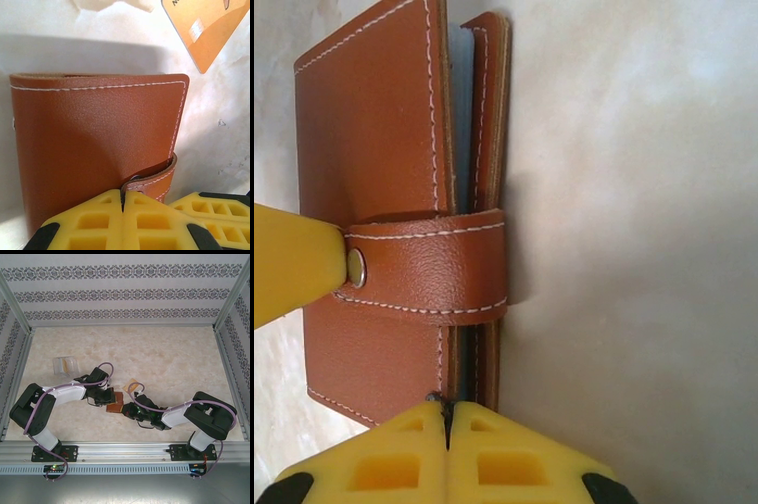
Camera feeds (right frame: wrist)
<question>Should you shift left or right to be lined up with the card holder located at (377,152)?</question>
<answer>Left.</answer>
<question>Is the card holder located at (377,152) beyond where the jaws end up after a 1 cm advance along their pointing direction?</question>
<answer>Yes</answer>
